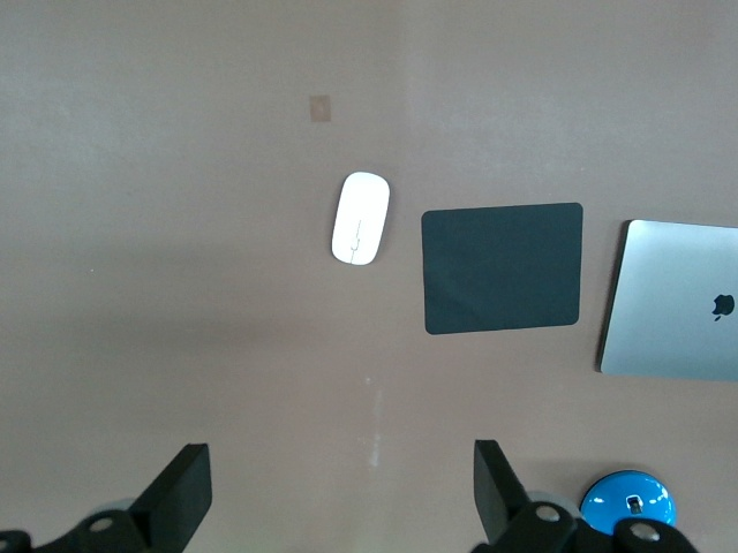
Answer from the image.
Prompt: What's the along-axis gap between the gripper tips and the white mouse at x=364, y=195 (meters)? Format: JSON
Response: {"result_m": 0.392}

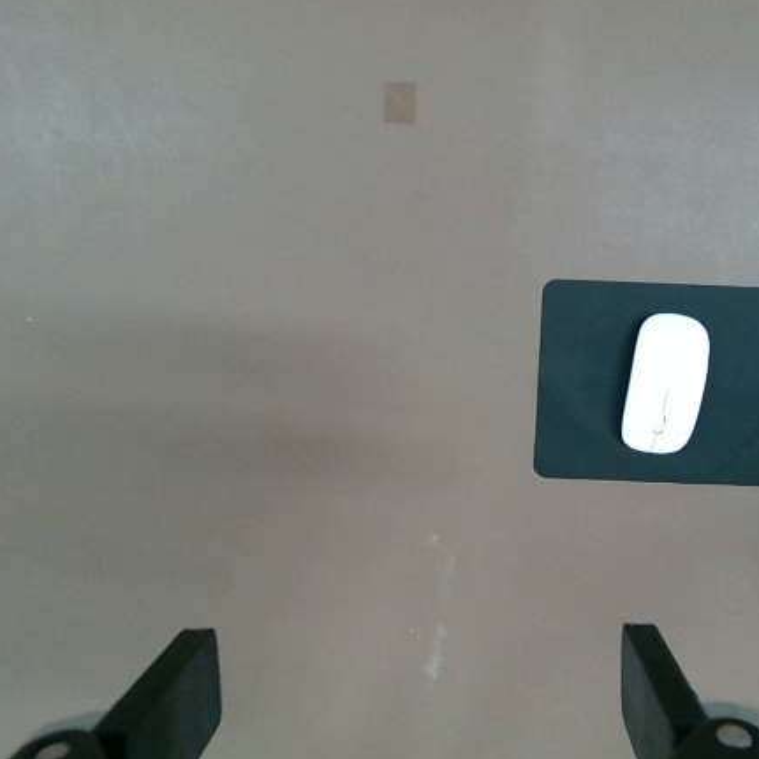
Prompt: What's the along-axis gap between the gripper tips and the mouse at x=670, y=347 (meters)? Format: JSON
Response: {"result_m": 0.378}

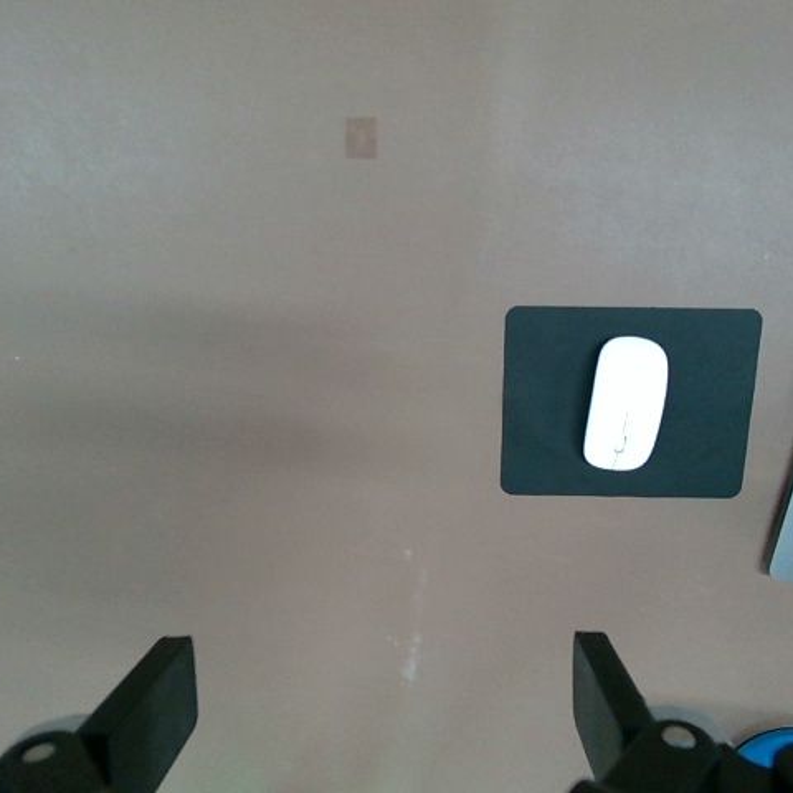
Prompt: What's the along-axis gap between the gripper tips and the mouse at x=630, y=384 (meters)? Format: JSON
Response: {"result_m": 0.364}

